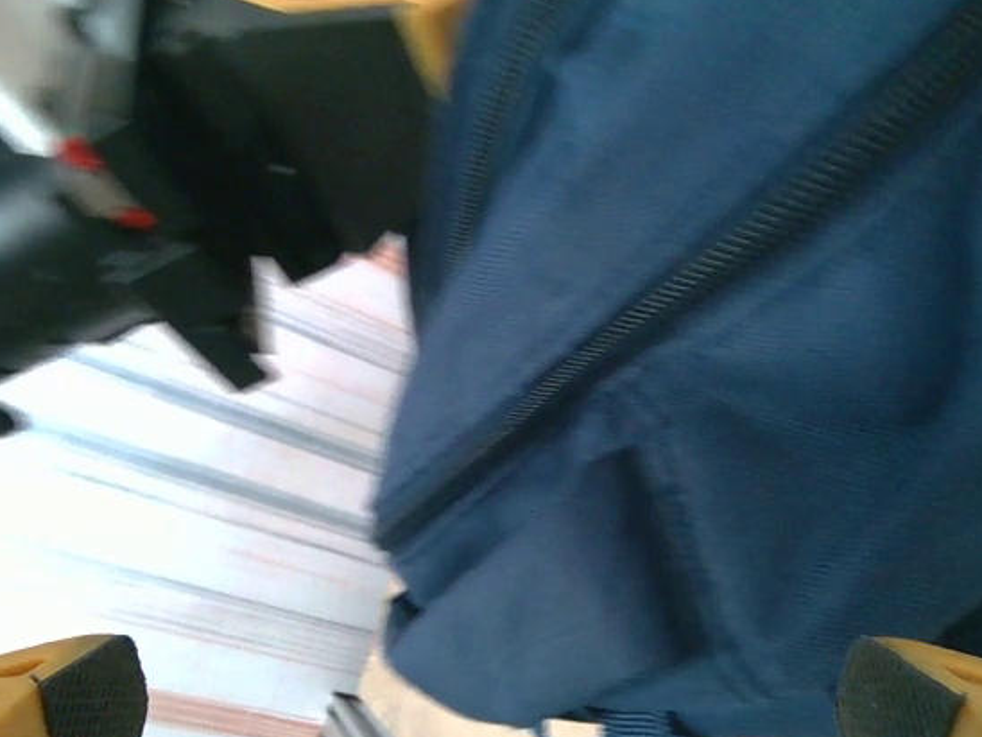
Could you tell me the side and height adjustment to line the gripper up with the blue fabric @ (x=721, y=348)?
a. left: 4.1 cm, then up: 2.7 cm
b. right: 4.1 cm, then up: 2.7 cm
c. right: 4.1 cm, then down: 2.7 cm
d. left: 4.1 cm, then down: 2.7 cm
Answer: b
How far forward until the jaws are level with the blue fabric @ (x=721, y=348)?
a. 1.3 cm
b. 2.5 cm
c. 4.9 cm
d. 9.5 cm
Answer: c
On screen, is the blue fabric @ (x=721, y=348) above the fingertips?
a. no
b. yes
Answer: b
